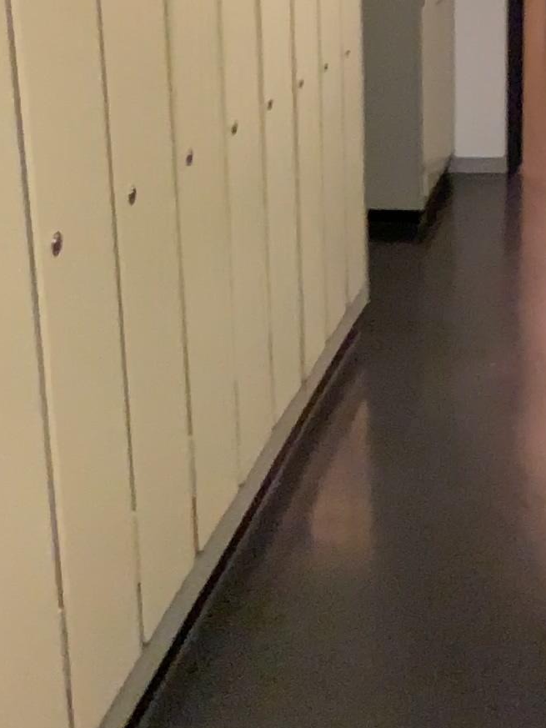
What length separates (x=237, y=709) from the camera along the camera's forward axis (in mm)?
2479

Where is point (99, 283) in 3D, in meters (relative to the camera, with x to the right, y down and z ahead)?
(-0.26, -0.12, 1.99)

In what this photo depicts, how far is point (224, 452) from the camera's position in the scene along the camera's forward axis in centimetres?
281

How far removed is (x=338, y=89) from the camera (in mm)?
3675

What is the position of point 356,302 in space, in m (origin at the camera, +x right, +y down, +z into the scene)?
(0.26, -0.20, 4.18)

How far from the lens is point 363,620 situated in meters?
2.74

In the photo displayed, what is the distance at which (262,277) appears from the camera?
3.01 m

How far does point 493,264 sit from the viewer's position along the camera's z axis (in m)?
4.91

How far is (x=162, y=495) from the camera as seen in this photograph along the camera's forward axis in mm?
2393

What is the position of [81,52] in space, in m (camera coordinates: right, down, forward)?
(-0.28, -0.45, 1.89)

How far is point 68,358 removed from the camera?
6.24 ft

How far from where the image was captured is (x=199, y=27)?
2399 mm
